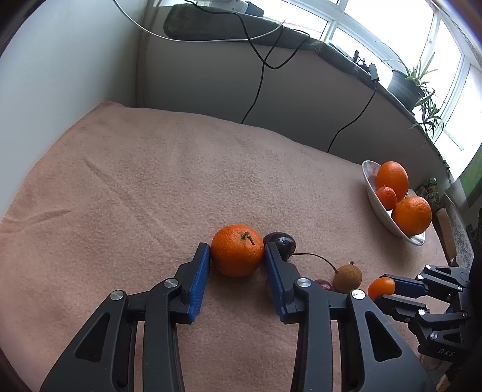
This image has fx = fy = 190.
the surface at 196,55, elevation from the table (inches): 2.9
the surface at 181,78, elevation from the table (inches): 0.6
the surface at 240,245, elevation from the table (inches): 1.0
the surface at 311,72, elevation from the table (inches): 4.4
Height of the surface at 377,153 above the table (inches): 0.0
